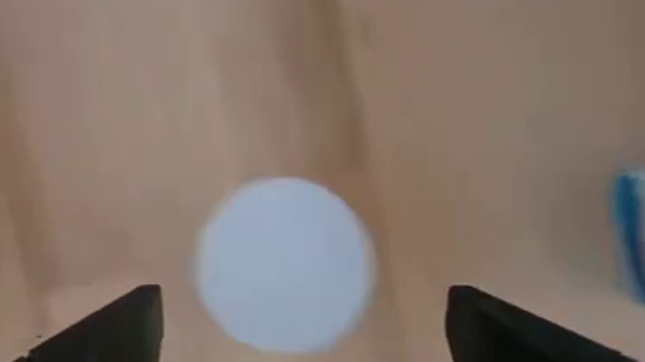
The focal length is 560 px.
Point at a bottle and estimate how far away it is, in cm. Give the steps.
Position in the image: (283, 266)
Edges: (194, 266), (373, 266)
Size in the image = 373 − 194 = 179 px
True size ≈ 4.5 cm
Depth = focal length × true size ÷ size in the image = 560 × 4.5 ÷ 179 = 14.1 cm
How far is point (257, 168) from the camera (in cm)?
20.6
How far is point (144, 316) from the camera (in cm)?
9.1
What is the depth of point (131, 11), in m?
0.210
